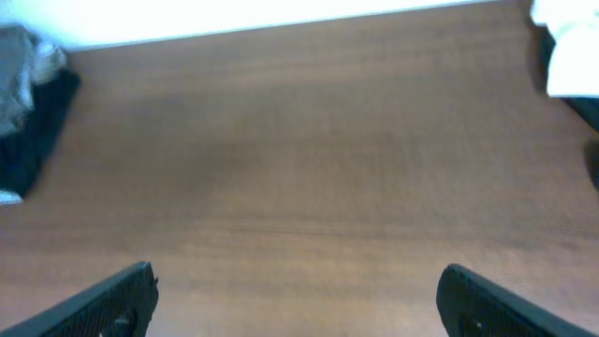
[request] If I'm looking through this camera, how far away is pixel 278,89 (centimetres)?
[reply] I'd say 51.4 centimetres.
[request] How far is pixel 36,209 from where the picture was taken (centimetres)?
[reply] Pixel 36,209 sits about 48.8 centimetres away.
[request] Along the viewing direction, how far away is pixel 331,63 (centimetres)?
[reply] Looks like 52.1 centimetres.
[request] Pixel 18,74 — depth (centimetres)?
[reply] Approximately 51.8 centimetres.
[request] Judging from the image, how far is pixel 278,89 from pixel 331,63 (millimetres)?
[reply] That's roughly 103 millimetres.
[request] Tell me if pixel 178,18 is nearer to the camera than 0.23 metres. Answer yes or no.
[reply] No.
